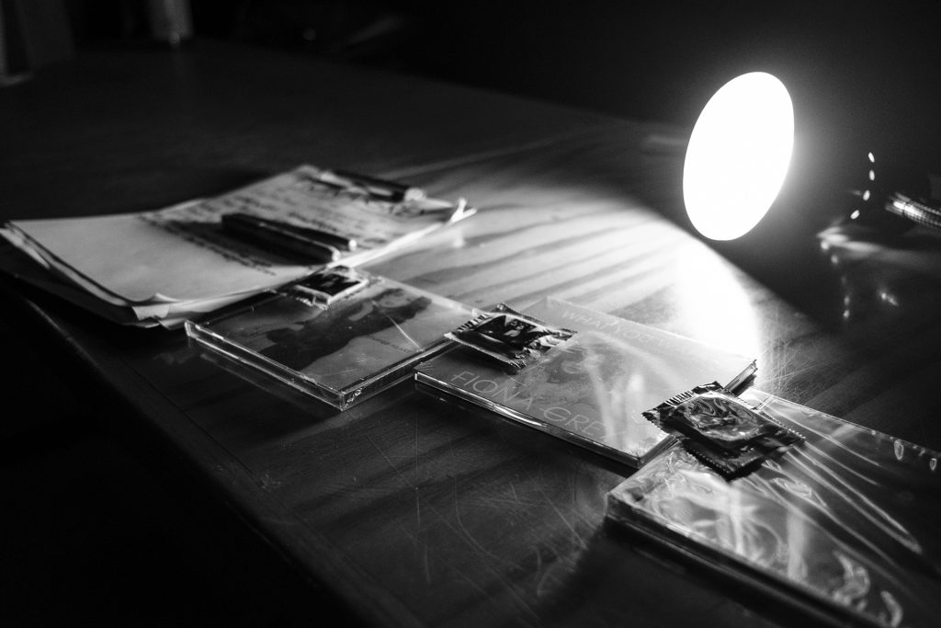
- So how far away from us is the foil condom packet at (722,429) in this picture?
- Estimated at 59 centimetres.
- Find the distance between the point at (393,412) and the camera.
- The camera is 64 centimetres from the point at (393,412).
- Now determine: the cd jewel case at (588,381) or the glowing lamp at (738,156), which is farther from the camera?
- The glowing lamp is more distant.
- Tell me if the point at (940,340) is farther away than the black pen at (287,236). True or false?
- False.
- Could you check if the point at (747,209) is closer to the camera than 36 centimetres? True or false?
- False.
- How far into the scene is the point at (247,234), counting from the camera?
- Somewhere near 85 centimetres.
